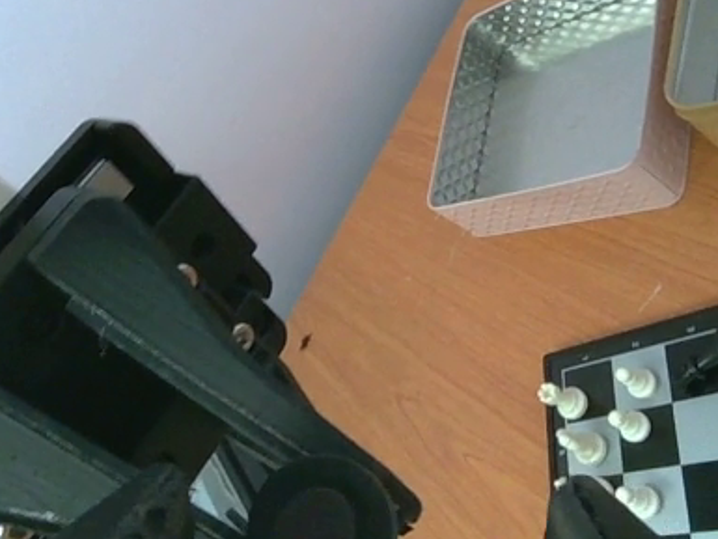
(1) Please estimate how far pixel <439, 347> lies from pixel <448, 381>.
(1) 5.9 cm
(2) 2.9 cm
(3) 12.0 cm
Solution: 2
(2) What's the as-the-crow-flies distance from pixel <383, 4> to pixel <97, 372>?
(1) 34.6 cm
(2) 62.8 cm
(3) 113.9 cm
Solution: 2
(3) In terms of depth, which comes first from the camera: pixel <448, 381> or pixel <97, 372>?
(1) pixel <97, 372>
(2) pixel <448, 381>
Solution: 1
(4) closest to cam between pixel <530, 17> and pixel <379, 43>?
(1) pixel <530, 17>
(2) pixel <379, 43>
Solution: 1
